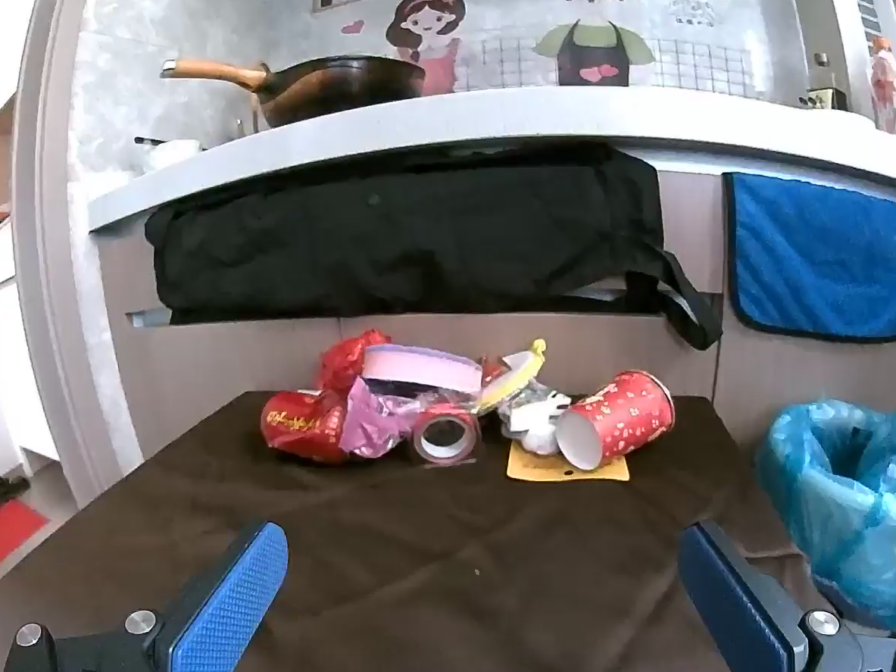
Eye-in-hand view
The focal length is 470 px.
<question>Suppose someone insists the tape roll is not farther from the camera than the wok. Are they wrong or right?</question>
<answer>right</answer>
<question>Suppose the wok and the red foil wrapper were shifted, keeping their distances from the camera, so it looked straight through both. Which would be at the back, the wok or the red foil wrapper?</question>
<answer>the wok</answer>
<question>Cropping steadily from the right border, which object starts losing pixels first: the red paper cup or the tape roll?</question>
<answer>the red paper cup</answer>
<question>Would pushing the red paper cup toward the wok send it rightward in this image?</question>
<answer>no</answer>
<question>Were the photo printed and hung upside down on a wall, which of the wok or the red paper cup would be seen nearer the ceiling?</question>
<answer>the red paper cup</answer>
